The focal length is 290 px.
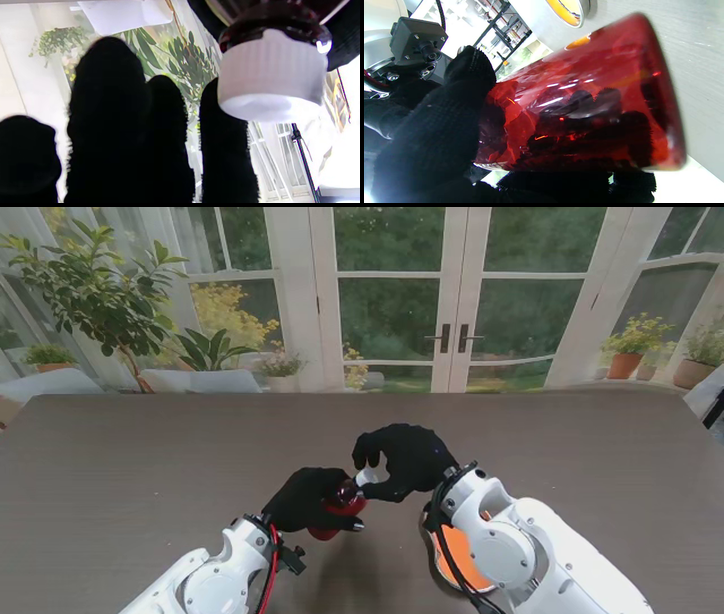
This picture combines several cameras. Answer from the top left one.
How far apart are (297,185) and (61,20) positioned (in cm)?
117.9

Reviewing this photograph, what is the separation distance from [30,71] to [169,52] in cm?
39.0

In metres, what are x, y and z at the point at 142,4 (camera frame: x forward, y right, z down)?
(0.710, -0.092, -0.233)

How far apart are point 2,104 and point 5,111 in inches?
0.43

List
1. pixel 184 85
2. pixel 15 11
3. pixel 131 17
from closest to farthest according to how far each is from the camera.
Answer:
pixel 15 11 < pixel 131 17 < pixel 184 85

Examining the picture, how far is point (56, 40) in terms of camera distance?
503mm

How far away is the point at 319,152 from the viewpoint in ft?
7.704

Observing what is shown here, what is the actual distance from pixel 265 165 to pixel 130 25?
2.388ft

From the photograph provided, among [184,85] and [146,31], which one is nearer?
[146,31]

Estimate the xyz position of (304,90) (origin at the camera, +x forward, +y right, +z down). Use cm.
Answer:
(9.2, 3.6, -0.3)

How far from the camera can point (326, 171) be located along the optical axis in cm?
245.9

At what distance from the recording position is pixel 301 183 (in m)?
1.348

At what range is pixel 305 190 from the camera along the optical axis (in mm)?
1374

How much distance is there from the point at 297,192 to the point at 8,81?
1218mm

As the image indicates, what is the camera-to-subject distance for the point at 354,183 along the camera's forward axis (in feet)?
9.448

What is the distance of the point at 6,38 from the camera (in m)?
0.435

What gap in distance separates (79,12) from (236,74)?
52.5 centimetres

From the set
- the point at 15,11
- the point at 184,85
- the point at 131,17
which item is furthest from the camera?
the point at 184,85

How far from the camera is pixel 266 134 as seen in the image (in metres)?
1.162

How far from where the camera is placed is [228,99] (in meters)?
0.100

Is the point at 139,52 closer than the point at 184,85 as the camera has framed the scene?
Yes

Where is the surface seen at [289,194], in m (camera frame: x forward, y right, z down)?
(1.228, 0.434, 0.377)

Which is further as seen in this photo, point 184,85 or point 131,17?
point 184,85
